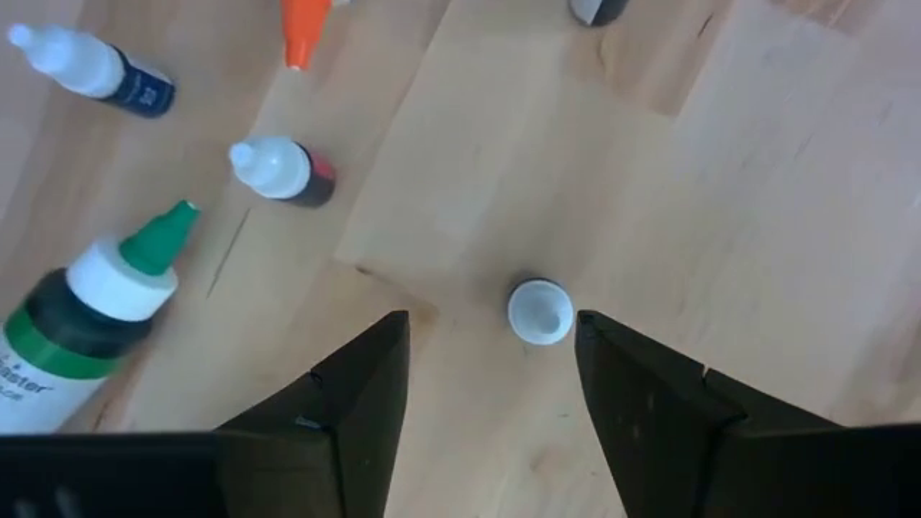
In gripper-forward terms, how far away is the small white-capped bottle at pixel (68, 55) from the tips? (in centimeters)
4.4 centimeters.
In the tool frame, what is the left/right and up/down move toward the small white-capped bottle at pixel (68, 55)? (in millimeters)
119 millimeters to the left, then 63 millimeters up.
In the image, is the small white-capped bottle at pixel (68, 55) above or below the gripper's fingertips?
Above.
